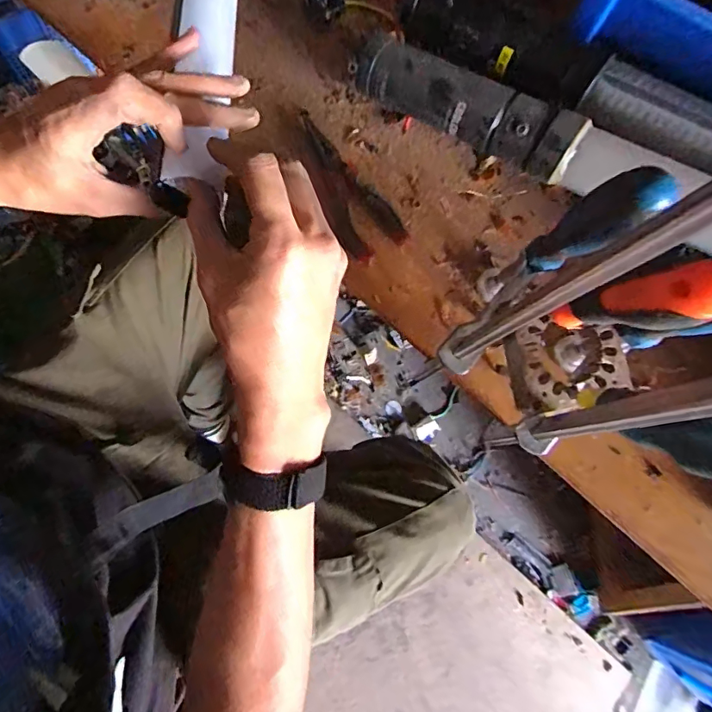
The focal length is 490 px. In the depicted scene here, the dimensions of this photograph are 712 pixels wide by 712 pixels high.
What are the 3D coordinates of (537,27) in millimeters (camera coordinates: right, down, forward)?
(155, -288, 426)

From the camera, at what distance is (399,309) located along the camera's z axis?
417mm

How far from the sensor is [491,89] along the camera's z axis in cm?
40.0

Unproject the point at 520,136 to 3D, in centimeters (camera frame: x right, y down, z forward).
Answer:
(12.7, -17.6, 39.2)

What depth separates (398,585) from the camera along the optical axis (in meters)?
0.539

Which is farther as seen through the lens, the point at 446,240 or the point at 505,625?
the point at 505,625

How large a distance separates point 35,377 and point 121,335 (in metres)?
0.097

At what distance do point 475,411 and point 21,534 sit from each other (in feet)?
3.166

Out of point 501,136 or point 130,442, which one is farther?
point 130,442

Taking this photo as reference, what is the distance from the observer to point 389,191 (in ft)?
1.440

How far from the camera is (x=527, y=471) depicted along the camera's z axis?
1150 millimetres

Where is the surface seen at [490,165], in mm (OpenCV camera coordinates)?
(120, -178, 455)

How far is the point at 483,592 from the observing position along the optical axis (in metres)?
1.059

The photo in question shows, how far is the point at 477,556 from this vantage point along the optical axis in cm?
108.8

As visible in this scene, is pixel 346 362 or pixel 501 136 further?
pixel 346 362

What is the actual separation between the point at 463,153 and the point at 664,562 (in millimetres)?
368

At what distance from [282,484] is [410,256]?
0.775ft

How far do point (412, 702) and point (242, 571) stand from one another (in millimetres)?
909

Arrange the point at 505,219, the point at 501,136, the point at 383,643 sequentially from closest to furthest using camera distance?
the point at 501,136 → the point at 505,219 → the point at 383,643

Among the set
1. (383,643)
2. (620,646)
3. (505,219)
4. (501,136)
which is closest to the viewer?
(501,136)

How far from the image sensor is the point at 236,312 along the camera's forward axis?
0.248 metres

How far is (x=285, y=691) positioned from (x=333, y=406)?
2.740 ft

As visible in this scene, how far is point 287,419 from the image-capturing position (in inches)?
10.72
